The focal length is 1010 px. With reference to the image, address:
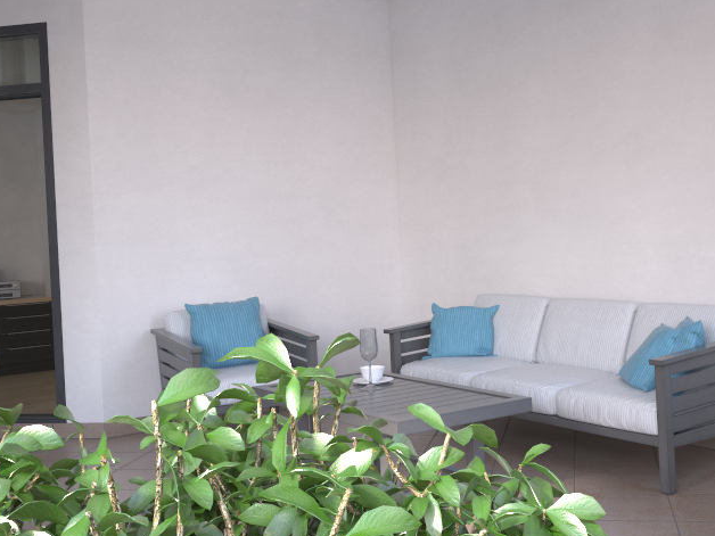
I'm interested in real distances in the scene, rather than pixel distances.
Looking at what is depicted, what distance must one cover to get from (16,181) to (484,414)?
7.86m

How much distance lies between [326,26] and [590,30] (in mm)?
2116

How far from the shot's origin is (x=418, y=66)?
7.13m

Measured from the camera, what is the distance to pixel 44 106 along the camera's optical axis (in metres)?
6.27

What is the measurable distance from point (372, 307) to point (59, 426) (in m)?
2.31

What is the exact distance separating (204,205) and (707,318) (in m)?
3.27

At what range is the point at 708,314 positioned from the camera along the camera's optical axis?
16.2 ft

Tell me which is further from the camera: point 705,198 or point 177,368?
point 177,368

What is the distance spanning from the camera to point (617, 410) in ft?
15.3

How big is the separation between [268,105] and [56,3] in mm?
1512

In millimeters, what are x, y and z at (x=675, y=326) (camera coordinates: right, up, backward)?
(1595, -290, -5063)

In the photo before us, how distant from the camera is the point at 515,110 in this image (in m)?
6.31

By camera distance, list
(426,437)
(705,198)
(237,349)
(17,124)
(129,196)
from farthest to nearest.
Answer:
(17,124)
(129,196)
(426,437)
(705,198)
(237,349)

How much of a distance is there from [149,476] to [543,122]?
306 centimetres

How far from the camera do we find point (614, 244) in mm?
5695

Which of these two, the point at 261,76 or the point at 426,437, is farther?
the point at 261,76

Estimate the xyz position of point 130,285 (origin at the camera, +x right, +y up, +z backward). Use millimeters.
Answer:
(-1428, -105, -6376)

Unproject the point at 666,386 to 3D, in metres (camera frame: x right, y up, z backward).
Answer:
(1.35, -0.52, -4.44)

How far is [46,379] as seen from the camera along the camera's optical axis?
973 centimetres

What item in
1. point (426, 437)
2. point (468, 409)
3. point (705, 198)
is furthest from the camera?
point (426, 437)

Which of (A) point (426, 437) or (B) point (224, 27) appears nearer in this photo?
(A) point (426, 437)

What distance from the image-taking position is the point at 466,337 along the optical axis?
6.13 m

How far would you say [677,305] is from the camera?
511cm
